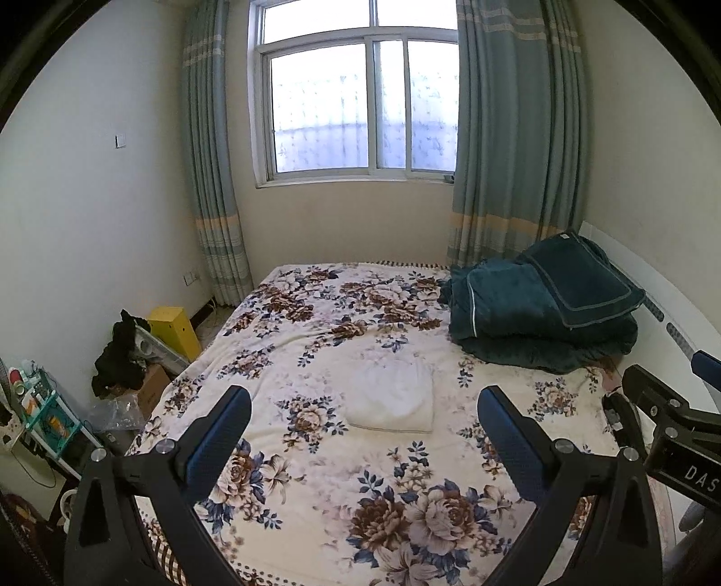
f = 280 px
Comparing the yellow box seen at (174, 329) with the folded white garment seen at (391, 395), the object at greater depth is the yellow box.
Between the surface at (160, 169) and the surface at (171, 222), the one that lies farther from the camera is the surface at (171, 222).
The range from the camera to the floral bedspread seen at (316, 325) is 3.8 feet.
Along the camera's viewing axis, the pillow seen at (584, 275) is 2.7 feet out.
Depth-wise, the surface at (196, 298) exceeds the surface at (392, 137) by 1.3 feet.
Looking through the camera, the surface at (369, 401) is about 2.7 feet away.
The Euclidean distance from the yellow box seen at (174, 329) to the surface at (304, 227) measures 3.9 feet.
